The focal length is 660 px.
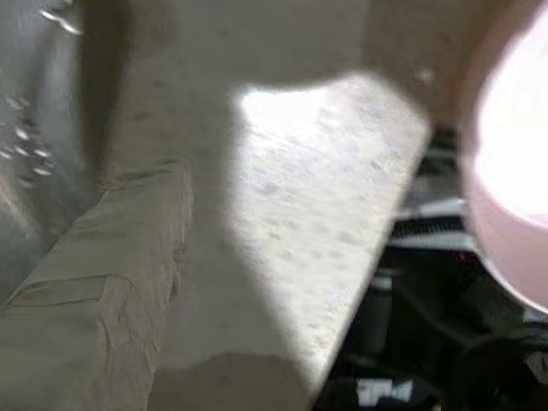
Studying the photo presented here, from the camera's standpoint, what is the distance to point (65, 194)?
0.433 metres

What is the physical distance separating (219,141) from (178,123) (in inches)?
0.58

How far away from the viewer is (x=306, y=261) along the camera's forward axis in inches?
9.91

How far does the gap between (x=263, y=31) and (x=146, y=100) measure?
45 mm

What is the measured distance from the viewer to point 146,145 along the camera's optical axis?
0.236 meters

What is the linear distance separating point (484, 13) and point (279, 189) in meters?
0.093

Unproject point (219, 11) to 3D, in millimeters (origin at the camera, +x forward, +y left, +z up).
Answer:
(221, 17, 63)

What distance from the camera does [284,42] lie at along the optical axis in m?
0.223

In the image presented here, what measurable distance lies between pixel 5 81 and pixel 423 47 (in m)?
0.273

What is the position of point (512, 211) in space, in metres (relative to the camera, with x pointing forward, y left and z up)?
(0.247, -0.092, -0.002)

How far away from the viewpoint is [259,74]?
0.742 feet

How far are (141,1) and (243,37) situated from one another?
3.4cm

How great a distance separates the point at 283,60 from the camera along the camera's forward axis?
0.736 feet

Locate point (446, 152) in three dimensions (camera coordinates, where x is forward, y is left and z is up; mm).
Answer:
(237, -63, 19)

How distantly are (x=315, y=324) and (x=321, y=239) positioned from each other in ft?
0.124

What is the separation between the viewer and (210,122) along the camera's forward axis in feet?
0.762

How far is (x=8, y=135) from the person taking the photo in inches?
16.50

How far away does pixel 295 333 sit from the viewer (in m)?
0.265
